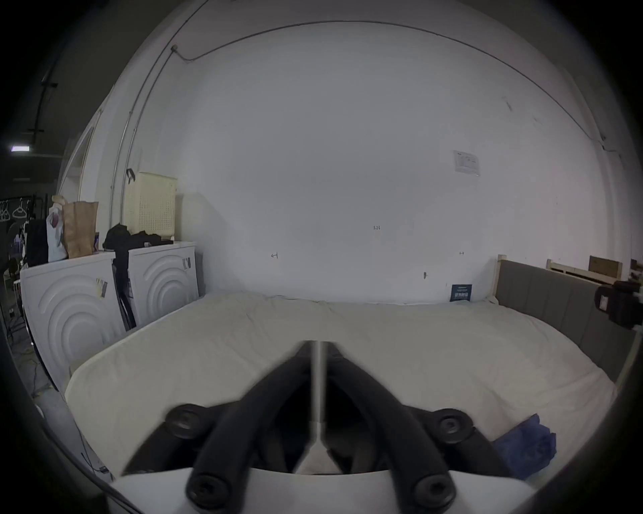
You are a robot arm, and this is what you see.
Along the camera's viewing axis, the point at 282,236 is 120 centimetres out.
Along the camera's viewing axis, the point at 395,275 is 114 centimetres out.
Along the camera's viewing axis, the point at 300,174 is 114 centimetres out.
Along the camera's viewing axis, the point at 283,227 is 119 centimetres out.
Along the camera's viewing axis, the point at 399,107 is 98 centimetres out.
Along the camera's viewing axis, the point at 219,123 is 115 centimetres out.
